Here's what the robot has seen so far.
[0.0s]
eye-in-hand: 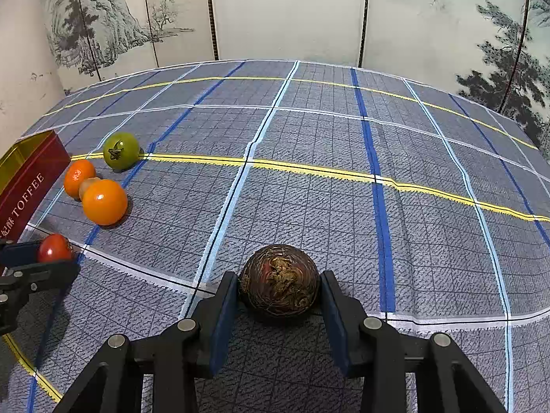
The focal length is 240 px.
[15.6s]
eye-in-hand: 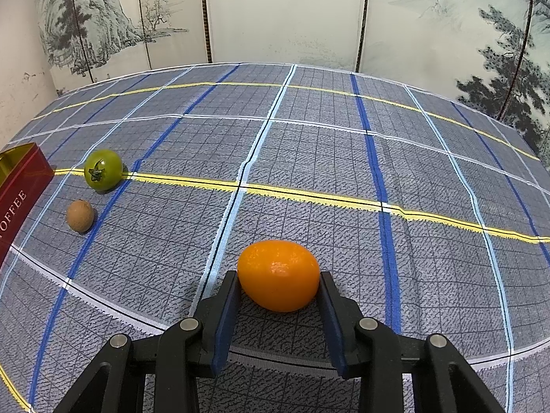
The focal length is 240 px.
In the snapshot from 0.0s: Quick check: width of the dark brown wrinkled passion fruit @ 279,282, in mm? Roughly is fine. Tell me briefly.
I'd say 37 mm.

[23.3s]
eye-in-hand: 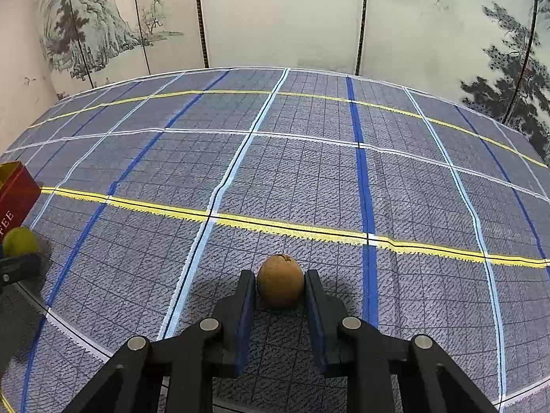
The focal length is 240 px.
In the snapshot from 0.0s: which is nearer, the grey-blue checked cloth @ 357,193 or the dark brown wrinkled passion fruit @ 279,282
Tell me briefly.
The dark brown wrinkled passion fruit is closer to the camera.

